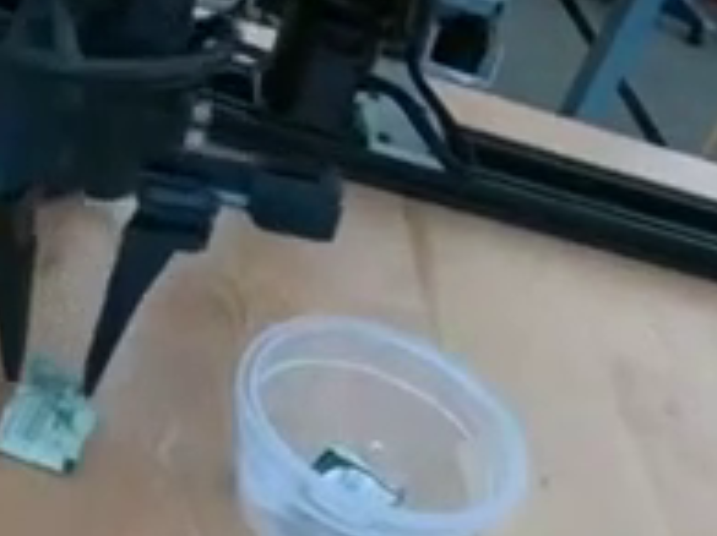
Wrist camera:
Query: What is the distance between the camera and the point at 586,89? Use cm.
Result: approx. 274.6 centimeters
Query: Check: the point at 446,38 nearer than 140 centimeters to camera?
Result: no
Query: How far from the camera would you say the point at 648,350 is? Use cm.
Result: approx. 63.0 centimeters
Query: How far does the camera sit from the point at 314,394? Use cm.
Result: approx. 44.5 centimeters
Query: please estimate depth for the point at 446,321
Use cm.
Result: approx. 58.3 centimeters
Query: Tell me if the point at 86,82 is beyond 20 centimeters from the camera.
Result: yes
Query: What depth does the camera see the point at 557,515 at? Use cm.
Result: approx. 48.3 centimeters
